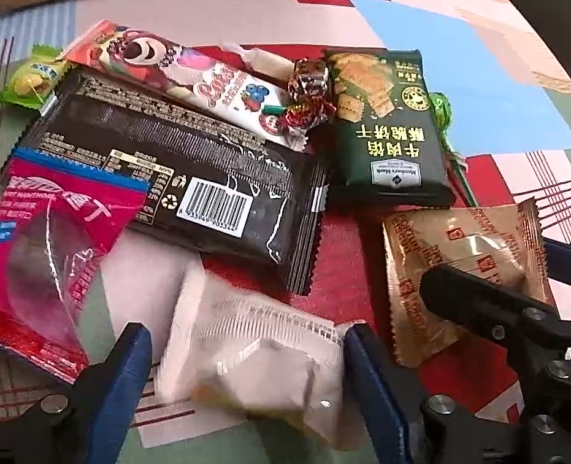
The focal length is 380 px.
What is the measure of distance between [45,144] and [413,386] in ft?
0.479

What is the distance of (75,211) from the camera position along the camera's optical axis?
10.5 centimetres

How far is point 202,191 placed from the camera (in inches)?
5.13

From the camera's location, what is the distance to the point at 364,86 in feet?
0.520

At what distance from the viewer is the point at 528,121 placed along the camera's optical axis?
10.29 inches

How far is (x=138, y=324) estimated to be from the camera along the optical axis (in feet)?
0.346

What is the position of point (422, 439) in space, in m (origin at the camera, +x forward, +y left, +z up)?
(0.068, -0.030, -0.043)

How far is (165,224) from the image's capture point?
0.406 ft

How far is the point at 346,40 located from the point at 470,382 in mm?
208

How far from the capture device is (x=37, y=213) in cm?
9.5

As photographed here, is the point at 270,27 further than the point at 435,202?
Yes

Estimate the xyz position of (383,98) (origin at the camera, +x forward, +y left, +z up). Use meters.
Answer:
(0.158, -0.044, 0.059)

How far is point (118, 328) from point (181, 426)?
4.0cm

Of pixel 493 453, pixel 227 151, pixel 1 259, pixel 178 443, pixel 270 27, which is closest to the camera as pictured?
pixel 493 453

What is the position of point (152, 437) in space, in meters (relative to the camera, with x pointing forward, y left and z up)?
(0.106, 0.043, -0.068)

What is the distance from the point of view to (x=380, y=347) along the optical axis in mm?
101

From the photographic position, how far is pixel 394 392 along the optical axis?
0.082 m

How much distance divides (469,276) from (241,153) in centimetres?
9.5

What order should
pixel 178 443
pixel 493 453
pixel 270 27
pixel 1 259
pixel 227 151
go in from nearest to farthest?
pixel 493 453, pixel 1 259, pixel 178 443, pixel 227 151, pixel 270 27

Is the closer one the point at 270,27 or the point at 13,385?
the point at 13,385

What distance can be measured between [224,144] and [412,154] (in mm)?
77

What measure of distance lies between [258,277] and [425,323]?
0.066 meters
